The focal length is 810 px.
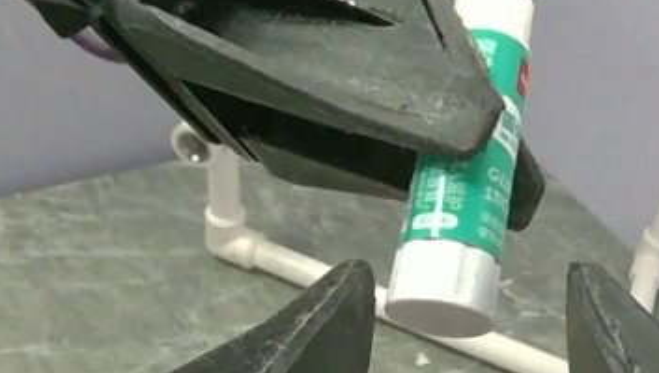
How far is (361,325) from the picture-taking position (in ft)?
0.441

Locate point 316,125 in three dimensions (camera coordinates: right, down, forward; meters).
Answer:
(-0.002, -0.014, 0.192)

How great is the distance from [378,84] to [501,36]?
28 mm

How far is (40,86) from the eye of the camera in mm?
771

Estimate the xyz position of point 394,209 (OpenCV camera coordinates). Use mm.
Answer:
(69, 24, 828)

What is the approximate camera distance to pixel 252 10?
7.11 inches

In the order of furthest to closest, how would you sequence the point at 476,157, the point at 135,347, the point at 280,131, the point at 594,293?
the point at 135,347 → the point at 280,131 → the point at 476,157 → the point at 594,293

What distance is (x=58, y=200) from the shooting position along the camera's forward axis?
0.803 metres

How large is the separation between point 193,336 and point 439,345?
0.200m

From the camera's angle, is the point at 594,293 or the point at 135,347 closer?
the point at 594,293

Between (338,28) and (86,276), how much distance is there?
0.604 metres

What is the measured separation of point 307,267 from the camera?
0.725 m

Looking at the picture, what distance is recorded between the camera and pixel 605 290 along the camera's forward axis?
11.8cm

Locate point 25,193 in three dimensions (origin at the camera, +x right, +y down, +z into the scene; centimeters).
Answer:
(-26.8, 0.6, 80.6)

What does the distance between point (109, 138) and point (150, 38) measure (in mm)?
677

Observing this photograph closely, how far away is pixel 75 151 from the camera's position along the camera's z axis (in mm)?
825

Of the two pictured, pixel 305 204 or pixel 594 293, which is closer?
pixel 594 293

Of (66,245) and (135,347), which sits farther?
(66,245)

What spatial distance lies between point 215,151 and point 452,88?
51.8 centimetres

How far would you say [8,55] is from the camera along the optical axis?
74.0 centimetres

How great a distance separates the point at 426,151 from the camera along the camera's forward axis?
5.90 inches

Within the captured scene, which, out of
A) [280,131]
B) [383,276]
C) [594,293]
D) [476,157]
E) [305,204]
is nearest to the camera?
[594,293]

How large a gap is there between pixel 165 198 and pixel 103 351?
0.600 ft
